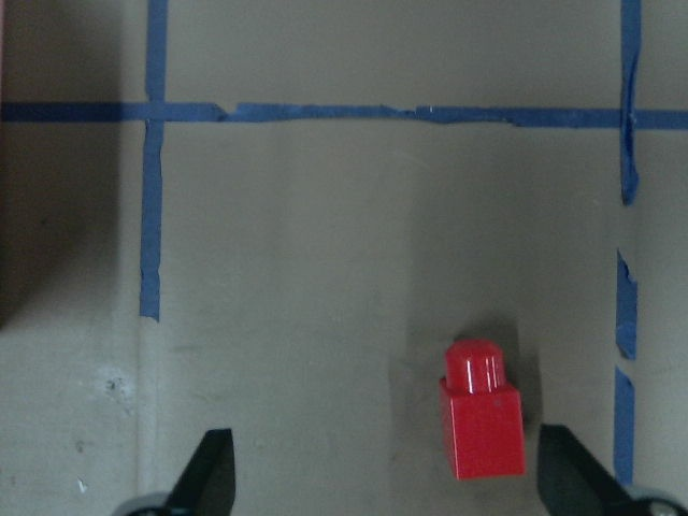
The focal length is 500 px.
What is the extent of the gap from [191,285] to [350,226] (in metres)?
0.085

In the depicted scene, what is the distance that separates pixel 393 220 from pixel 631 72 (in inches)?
5.39

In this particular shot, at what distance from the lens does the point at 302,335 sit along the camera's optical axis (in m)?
0.250

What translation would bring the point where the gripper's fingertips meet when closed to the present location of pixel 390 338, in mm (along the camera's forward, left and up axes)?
(89, -10, 18)

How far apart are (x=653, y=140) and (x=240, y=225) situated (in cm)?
20.8

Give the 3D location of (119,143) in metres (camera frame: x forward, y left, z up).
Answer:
(0.251, 0.114, 0.057)

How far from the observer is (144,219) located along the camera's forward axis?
25.1 cm

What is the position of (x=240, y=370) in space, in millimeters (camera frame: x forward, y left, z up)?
(251, 53, -56)

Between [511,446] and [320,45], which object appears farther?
[320,45]

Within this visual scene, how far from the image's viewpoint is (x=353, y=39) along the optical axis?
0.247m

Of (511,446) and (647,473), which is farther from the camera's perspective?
(647,473)

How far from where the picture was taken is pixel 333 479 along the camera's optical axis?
0.251m

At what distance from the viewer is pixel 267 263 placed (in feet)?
0.820

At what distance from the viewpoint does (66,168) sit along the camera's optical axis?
0.251 metres

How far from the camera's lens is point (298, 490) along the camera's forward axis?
0.252m

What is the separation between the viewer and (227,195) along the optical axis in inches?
9.83

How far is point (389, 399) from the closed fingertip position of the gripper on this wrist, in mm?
91

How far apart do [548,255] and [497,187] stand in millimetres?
42

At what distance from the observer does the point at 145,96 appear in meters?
0.250

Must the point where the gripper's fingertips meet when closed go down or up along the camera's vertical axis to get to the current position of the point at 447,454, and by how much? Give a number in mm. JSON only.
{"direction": "down", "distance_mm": 35}

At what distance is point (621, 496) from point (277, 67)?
0.732 ft

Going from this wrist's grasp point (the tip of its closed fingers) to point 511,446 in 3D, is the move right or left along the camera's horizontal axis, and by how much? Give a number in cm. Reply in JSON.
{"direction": "right", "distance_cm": 6.0}

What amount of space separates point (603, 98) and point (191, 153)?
20.5cm

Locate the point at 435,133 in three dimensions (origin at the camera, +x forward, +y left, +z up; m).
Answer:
(0.247, -0.044, 0.061)
